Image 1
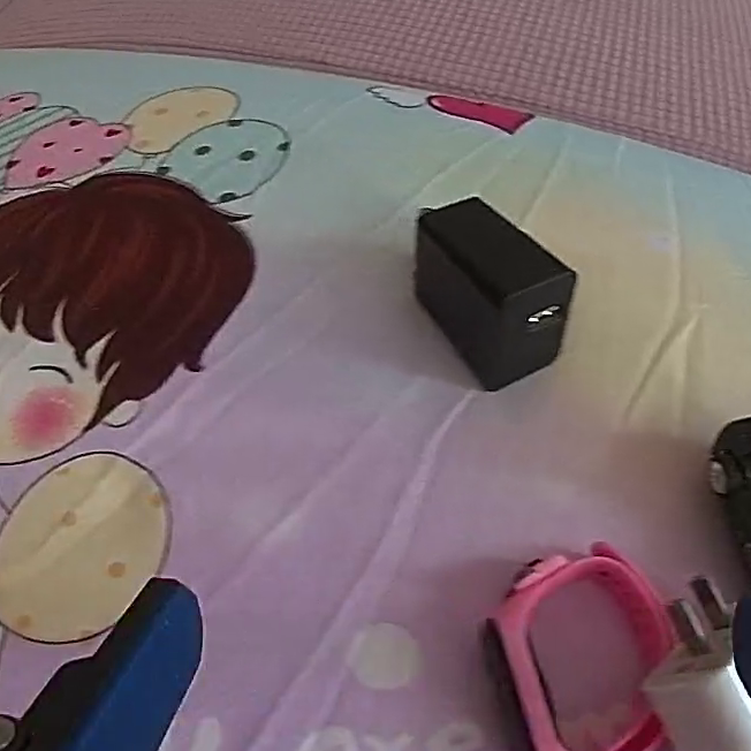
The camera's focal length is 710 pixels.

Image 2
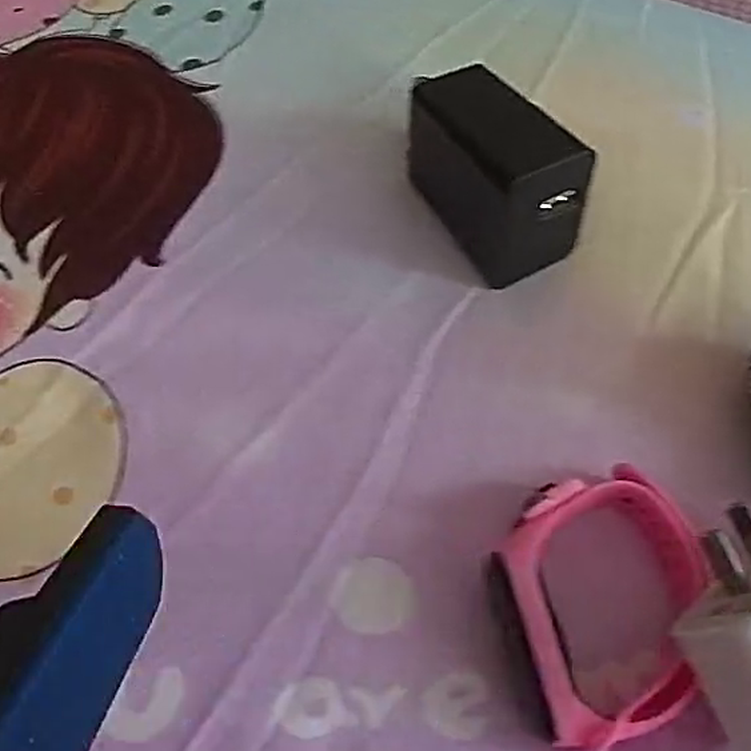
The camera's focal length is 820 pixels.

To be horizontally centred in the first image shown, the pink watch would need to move left.
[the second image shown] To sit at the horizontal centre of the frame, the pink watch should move left.
